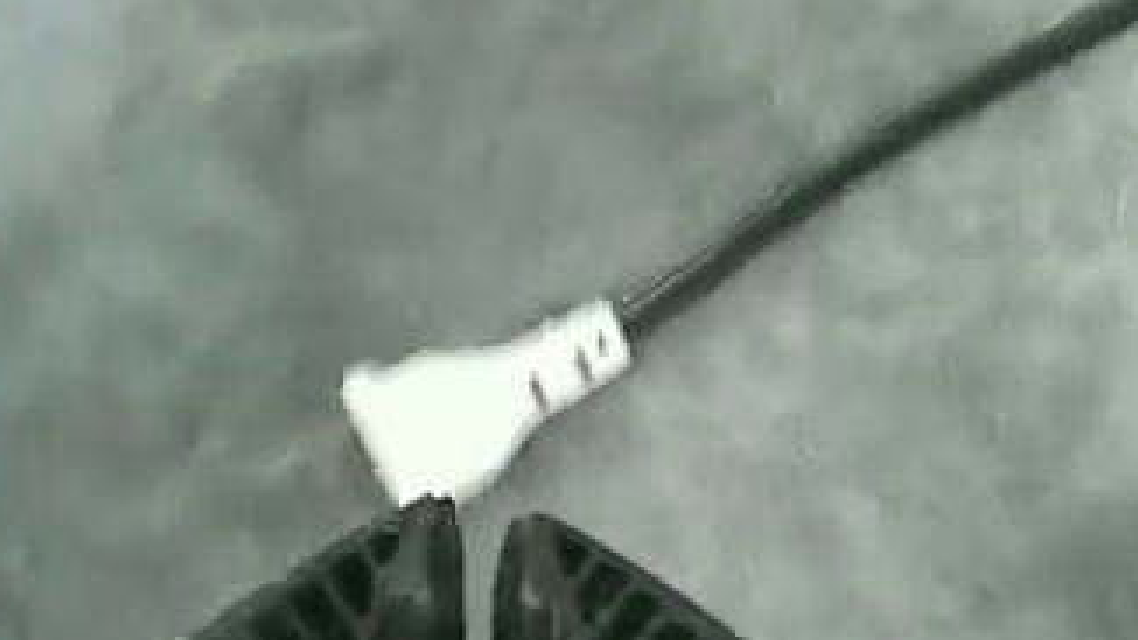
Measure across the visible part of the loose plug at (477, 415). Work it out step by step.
Real span ~ 3.9 cm
Opposite edges: (361, 447), (618, 377)
Span in the image = sqrt((618 - 361)**2 + (447 - 377)**2) = 266 px
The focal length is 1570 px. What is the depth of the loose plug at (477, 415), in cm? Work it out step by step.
Distance from the camera = focal length * real span / span in the image = 1570 * 3.9 / 266 = 23.0 cm
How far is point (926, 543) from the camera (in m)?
0.230
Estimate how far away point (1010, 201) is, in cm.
23.1
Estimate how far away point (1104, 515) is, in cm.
23.1
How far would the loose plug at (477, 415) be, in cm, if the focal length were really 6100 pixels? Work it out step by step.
Distance from the camera = focal length * real span / span in the image = 6100 * 3.9 / 266 = 89.4 cm
